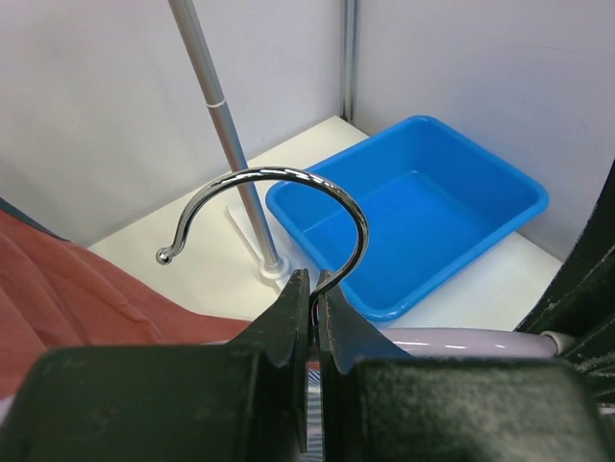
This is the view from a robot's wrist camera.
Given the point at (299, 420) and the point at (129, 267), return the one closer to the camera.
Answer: the point at (299, 420)
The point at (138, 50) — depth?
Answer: around 60.8 centimeters
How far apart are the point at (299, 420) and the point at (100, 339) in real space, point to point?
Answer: around 50.8 centimeters
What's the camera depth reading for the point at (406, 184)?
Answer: around 80.9 centimeters
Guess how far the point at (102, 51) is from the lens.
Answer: around 57.7 centimeters
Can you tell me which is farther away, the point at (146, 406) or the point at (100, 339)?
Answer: the point at (100, 339)
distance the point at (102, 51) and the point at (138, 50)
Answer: around 5.5 centimeters
